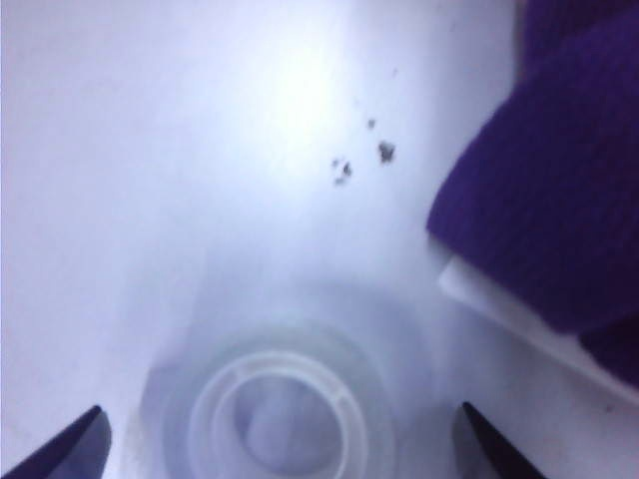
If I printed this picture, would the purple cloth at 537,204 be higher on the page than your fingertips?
Yes.
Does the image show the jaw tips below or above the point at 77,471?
The jaw tips appear above the point at 77,471 in the image.
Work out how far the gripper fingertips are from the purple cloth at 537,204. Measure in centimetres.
I estimate 6.5 cm.
